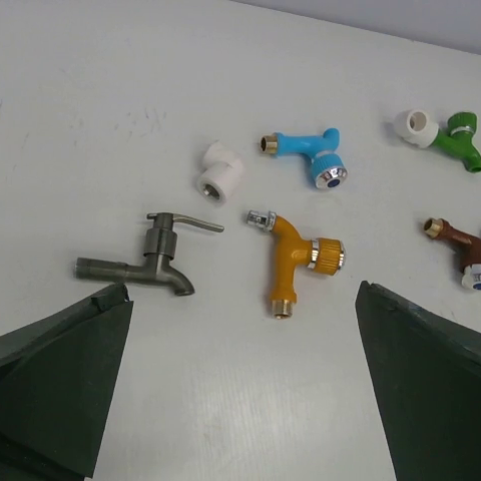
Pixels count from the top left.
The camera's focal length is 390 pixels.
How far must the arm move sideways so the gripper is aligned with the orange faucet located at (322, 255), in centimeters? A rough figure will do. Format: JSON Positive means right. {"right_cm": 8}
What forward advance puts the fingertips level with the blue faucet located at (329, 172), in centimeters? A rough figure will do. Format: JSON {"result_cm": 26}
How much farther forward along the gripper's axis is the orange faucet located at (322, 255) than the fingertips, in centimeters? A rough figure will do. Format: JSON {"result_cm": 16}
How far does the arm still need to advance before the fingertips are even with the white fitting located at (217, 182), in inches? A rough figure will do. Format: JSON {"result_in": 9}
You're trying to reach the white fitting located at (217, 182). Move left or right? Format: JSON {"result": "left"}
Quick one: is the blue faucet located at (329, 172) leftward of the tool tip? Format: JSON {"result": false}
